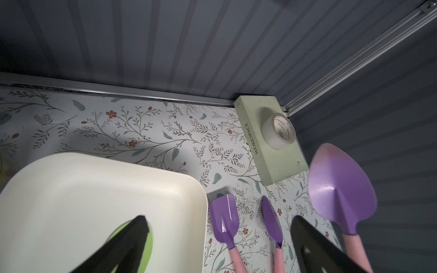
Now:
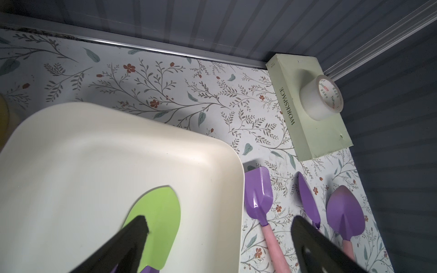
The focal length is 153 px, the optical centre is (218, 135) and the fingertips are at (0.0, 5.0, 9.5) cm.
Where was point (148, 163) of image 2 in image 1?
[124, 197]
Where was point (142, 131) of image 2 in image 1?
[119, 172]
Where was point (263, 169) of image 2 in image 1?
[229, 196]
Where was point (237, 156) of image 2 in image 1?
[202, 188]
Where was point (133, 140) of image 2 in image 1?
[111, 178]
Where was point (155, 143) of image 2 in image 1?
[131, 180]
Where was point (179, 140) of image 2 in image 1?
[152, 177]
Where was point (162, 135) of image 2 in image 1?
[137, 174]
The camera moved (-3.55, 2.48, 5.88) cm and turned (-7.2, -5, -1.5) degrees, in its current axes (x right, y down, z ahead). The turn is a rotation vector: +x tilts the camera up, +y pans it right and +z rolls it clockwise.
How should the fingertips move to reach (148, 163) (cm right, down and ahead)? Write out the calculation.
Match in image 1: (124, 197)
Lens distortion: small
Without the rotation = (124, 197) rotated by (7.2, 5, 1.5) degrees = (144, 171)
Shift in y = 171 − 163 = 8 px, too small to triangulate
Depth by eye ≈ 25.1 cm
Right of the camera ≈ -11.4 cm
Down from the camera ≈ 4.2 cm
From the fingertips = (right, down, depth) − fingertips = (-11.4, 4.2, 25.1) − (0.0, 5.0, 9.5) = (-11.4, -0.8, 15.6) cm
Would the fingertips close on that exact spot? no
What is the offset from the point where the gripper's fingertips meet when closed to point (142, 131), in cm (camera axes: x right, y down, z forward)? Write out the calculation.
Match in image 1: (119, 172)
Lens distortion: small, but non-square pixels can throw off triangulation
Depth by eye ≈ 22.4 cm
Right of the camera = (x − centre x) × depth / focal length = (142 − 218) × 22.4 / 153 = -11.1 cm
Down from the camera = (y − centre y) × depth / focal length = (131 − 135) × 22.4 / 153 = -0.6 cm
From the fingertips = (right, down, depth) − fingertips = (-11.1, -0.6, 22.4) − (0.0, 5.0, 9.5) = (-11.1, -5.6, 12.9) cm
Would the fingertips close on that exact spot? no
